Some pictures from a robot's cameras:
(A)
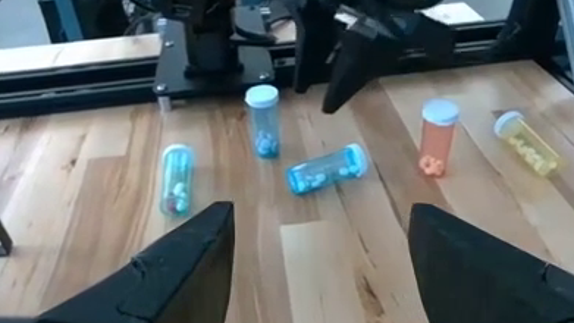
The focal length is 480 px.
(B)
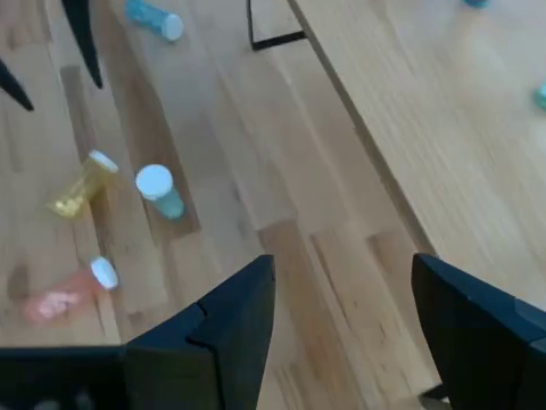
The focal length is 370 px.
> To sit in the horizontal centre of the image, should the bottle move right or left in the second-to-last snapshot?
left
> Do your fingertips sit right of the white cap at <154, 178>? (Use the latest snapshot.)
yes
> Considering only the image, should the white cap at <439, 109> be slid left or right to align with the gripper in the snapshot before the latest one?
left
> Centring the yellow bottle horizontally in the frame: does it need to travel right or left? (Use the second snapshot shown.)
right
